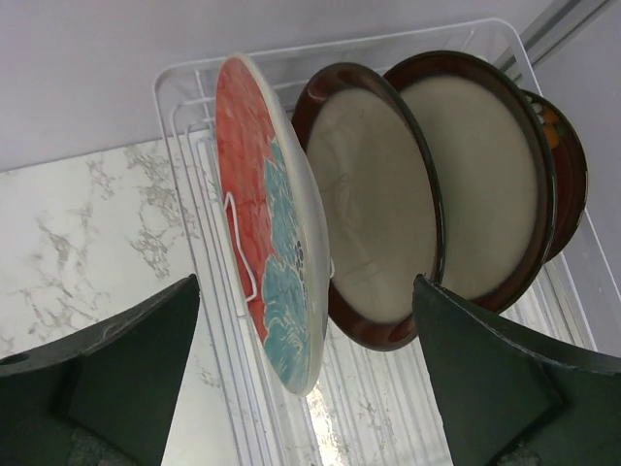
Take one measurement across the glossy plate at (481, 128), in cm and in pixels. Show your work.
Physical size ≈ 16.5 cm
Edges: (451, 52), (518, 297)
Size in pixels = √((518 − 451)² + (297 − 52)²) = 254 px
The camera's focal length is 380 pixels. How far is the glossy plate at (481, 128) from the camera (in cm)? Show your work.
Distance = focal length × physical size / size in pixels = 380 × 16.5 / 254 = 24.7 cm
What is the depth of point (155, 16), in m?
0.23
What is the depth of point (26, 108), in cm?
28.1
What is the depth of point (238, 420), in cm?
34.2
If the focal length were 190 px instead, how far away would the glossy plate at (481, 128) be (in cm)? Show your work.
Distance = focal length × physical size / size in pixels = 190 × 16.5 / 254 = 12.3 cm
